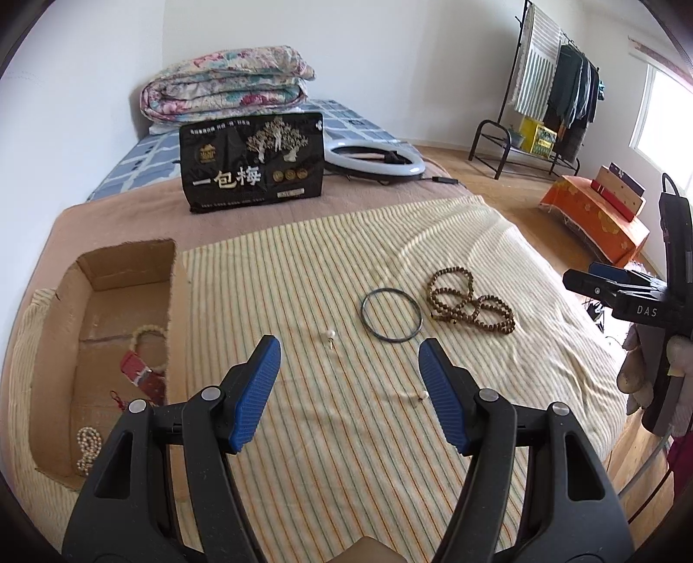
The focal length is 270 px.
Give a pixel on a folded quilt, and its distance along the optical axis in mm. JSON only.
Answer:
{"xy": [225, 88], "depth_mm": 805}

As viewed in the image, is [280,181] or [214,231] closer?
[214,231]

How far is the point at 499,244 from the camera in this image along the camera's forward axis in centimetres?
41.0

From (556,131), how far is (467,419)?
9.043 ft

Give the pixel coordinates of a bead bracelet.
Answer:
[147,335]

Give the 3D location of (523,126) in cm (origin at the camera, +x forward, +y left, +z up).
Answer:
(158.3, -143.6, 119.7)

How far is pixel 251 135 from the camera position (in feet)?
1.166

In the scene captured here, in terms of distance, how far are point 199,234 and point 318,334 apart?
0.240 meters

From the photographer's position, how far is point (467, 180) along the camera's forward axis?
4.885ft

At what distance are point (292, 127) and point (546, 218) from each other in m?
1.671

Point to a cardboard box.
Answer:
[66, 303]

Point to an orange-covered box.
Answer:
[593,216]

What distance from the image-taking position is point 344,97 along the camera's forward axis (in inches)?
56.26

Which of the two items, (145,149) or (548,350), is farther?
(145,149)

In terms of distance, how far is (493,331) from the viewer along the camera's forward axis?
28.5 cm

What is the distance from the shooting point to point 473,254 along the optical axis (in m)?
0.380

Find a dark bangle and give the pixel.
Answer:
[391, 315]

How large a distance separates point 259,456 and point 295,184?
0.385 metres

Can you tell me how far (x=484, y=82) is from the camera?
1.529 metres

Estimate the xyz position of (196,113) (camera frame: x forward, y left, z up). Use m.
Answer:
(0.813, 0.613, 0.648)

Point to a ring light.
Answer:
[374,161]

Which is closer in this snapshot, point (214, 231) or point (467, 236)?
point (214, 231)

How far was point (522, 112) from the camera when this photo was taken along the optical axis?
1399mm
